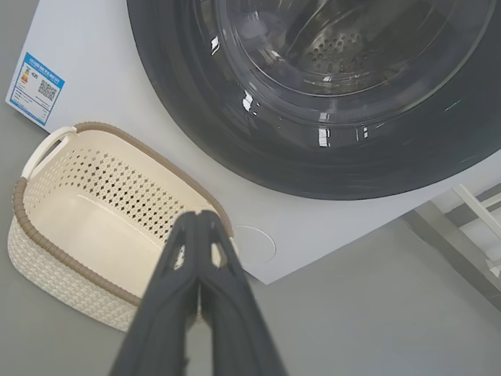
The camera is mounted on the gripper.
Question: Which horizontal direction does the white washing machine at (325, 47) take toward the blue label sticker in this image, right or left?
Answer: Left.

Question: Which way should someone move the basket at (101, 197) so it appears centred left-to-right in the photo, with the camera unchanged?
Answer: Right.

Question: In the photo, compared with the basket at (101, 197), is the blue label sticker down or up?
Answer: Up.

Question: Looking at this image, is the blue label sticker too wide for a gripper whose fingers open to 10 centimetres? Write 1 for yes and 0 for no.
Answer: 0

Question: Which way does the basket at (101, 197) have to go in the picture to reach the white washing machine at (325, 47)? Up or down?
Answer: Up.

